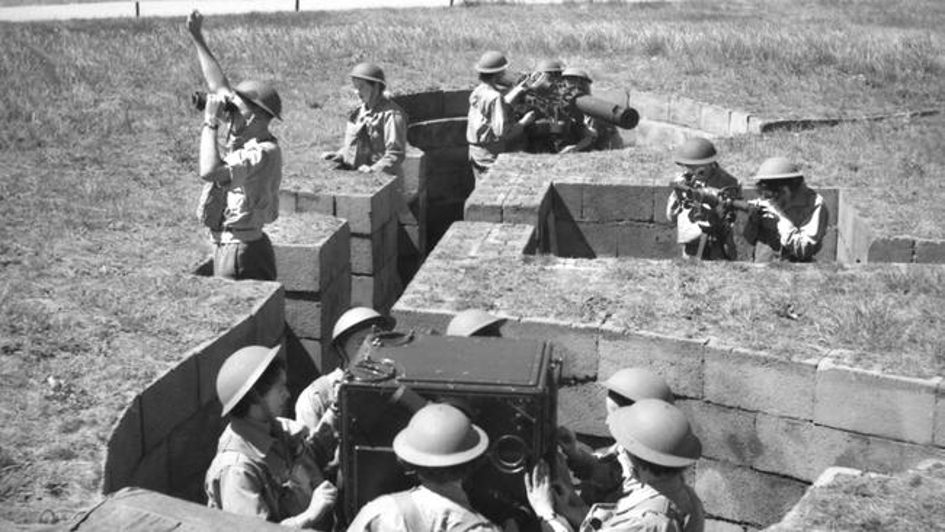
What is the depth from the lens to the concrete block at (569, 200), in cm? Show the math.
Opposite edges: (577, 183), (577, 221)
True size across the view ≈ 33.0 cm
Size in the image = 221 − 183 = 38 px
Focal length ≈ 1240 px
Depth = focal length × true size ÷ size in the image = 1240 × 33.0 ÷ 38 = 1076.8 cm
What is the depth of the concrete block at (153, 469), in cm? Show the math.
Opposite edges: (160, 444), (160, 490)
True size across the view ≈ 24.3 cm
Size in the image = 490 − 444 = 46 px
Depth = focal length × true size ÷ size in the image = 1240 × 24.3 ÷ 46 = 655.0 cm
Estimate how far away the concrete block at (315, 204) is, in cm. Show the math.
Opposite edges: (296, 200), (335, 205)
True size across the view ≈ 32.7 cm
Size in the image = √((335 − 296)² + (205 − 200)²) = 39 px
Depth = focal length × true size ÷ size in the image = 1240 × 32.7 ÷ 39 = 1039.7 cm
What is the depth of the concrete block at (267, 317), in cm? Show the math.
Opposite edges: (268, 282), (270, 345)
True size across the view ≈ 40.4 cm
Size in the image = √((270 − 268)² + (345 − 282)²) = 63 px
Depth = focal length × true size ÷ size in the image = 1240 × 40.4 ÷ 63 = 795.2 cm
